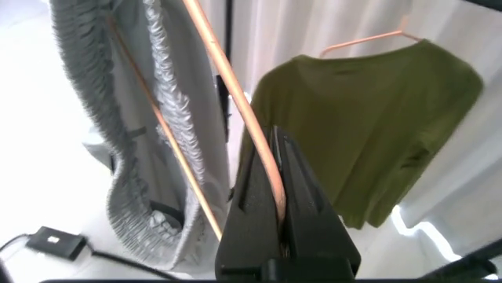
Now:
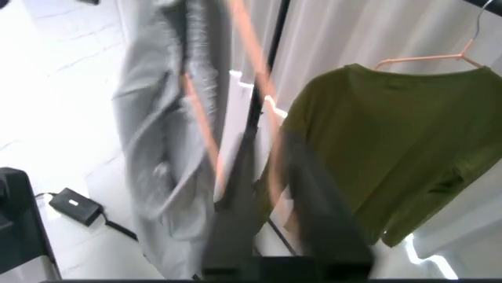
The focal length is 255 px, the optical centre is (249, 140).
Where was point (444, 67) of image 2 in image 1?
[398, 42]
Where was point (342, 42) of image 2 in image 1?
[300, 31]
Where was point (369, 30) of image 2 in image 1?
[323, 15]
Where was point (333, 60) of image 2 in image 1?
[296, 49]
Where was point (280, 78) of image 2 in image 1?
[247, 75]
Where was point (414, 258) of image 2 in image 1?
[403, 229]
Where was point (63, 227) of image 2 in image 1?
[46, 267]
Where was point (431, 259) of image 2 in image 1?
[418, 226]
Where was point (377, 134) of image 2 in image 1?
[338, 121]
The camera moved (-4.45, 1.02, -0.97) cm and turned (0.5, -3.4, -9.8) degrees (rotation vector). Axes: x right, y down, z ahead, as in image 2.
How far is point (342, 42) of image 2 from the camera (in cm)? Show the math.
Match in image 1: (300, 31)
Lens distortion: small
Without the rotation = (300, 31) rotated by (-0.5, 3.4, 9.8) degrees = (334, 44)
Parallax in x = 334 - 342 = -8 px, too small to triangulate
Estimated depth: about 122.0 cm
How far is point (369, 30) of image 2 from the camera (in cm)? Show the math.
Match in image 1: (323, 15)
Lens distortion: small
Without the rotation = (323, 15) rotated by (-0.5, 3.4, 9.8) degrees = (360, 31)
Parallax in x = 360 - 369 = -9 px, too small to triangulate
Estimated depth: about 107.9 cm
